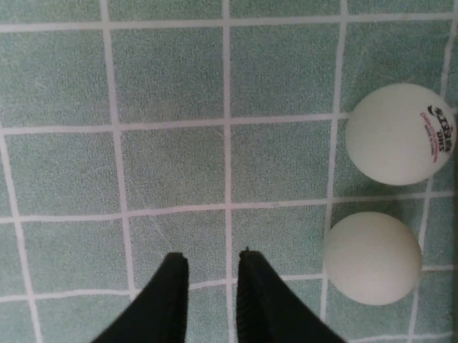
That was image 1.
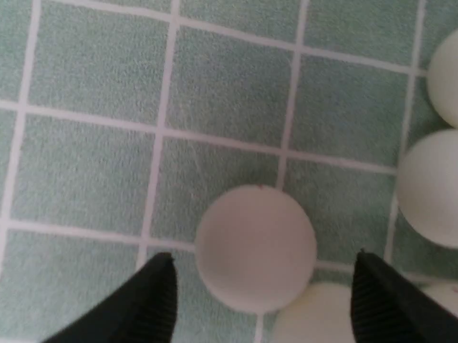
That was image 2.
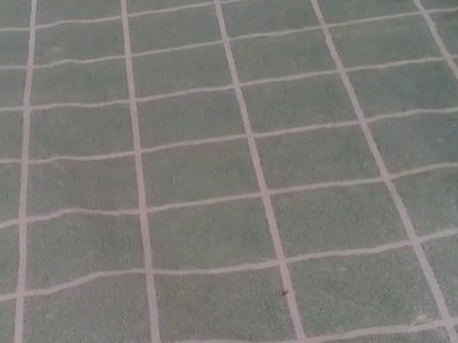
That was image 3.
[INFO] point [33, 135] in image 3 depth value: 0.402 meters
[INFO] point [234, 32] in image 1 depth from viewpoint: 0.173 meters
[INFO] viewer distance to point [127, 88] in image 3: 0.428 meters
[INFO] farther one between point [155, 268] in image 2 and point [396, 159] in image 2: point [396, 159] in image 2
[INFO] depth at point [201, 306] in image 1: 0.208 meters
